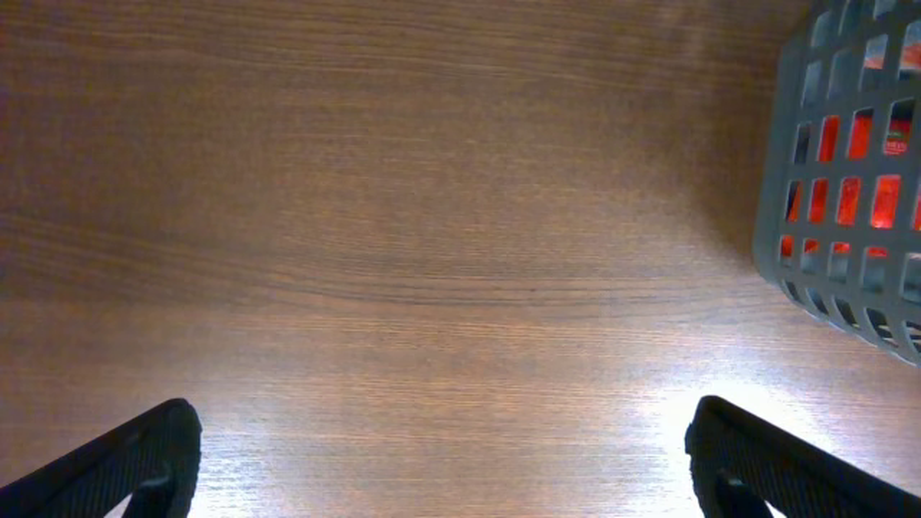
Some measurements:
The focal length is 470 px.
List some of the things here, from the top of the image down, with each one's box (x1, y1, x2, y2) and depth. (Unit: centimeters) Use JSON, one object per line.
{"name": "gray plastic basket", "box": [754, 0, 921, 365], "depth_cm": 26.3}
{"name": "red object", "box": [848, 115, 872, 160], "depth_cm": 25.7}
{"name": "red object", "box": [819, 117, 839, 163], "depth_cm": 28.3}
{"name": "red object", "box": [884, 119, 911, 155], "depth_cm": 23.3}
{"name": "red object", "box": [871, 176, 901, 229], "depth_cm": 23.7}
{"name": "red object", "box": [838, 177, 861, 226], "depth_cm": 26.2}
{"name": "red object", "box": [809, 178, 829, 224], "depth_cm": 28.8}

